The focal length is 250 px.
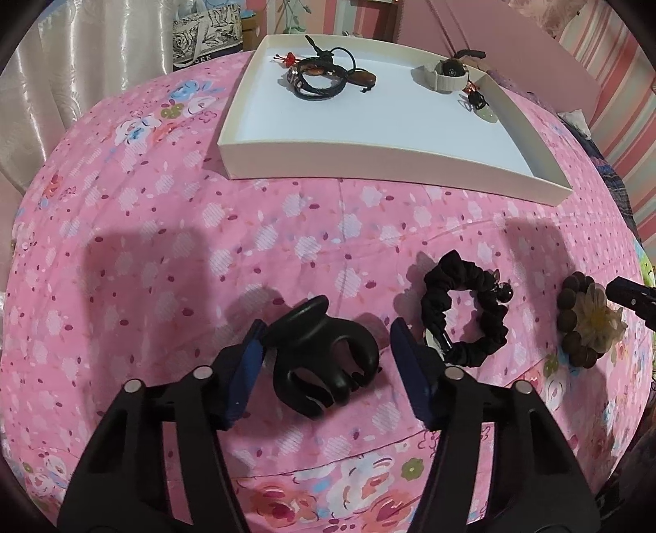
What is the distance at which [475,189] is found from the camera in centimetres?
17.9

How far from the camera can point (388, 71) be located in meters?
0.251

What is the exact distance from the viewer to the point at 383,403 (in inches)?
4.55

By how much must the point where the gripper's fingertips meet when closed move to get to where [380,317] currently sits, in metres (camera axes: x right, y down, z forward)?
(0.029, -0.005, 0.004)

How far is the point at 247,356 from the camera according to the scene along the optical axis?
0.085m

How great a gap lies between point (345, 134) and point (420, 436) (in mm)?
219

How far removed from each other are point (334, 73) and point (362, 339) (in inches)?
10.50

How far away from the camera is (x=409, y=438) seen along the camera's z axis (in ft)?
0.353

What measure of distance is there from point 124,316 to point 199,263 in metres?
0.062

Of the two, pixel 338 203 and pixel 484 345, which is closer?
pixel 484 345

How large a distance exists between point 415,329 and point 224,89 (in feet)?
0.910

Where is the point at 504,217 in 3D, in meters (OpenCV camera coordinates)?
(0.150, -0.038, 0.176)

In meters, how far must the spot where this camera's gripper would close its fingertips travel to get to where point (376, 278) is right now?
0.040

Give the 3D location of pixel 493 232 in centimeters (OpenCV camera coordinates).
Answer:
(12.9, -2.3, 16.7)

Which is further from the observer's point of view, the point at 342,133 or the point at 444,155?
the point at 342,133

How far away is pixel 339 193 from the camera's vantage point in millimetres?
165

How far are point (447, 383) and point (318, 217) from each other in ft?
0.394

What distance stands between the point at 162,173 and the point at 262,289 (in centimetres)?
12.3

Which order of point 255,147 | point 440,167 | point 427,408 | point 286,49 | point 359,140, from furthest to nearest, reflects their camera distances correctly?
point 286,49 > point 359,140 > point 440,167 > point 255,147 > point 427,408

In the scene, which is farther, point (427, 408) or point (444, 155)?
point (444, 155)

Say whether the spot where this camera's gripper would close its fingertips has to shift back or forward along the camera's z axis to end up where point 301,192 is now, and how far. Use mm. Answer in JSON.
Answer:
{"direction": "forward", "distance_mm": 32}

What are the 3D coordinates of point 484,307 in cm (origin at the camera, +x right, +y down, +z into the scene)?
(10.0, 2.9, 13.8)

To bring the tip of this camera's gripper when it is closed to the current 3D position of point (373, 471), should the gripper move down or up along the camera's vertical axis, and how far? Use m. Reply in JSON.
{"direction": "down", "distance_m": 0.077}

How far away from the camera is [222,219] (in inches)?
5.83

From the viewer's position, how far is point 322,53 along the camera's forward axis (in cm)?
22.8

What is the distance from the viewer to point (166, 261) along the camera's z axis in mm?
133

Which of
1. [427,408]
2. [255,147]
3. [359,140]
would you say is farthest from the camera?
[359,140]
